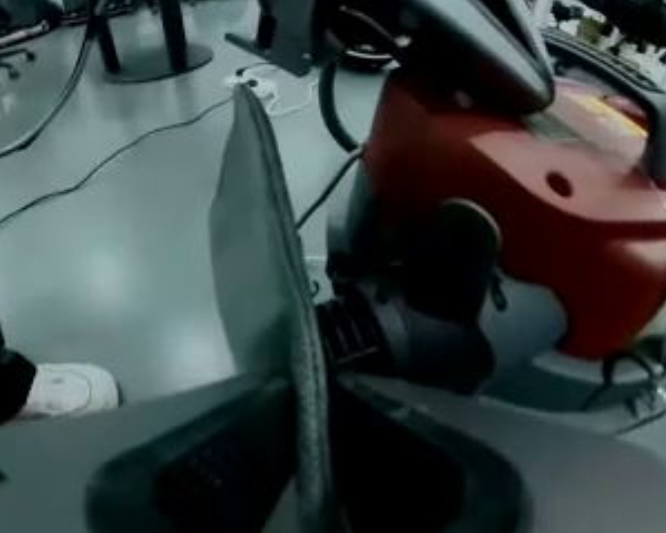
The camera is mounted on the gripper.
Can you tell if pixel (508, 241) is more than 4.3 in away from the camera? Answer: Yes.
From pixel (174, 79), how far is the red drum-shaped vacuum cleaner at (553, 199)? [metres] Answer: Around 1.586 m.
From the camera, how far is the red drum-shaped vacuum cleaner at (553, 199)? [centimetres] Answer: Around 12.3 cm.
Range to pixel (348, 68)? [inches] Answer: Around 53.7 in.
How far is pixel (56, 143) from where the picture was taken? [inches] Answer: Around 35.3 in.
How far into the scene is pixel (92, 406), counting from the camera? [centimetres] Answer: Around 41.4 cm.
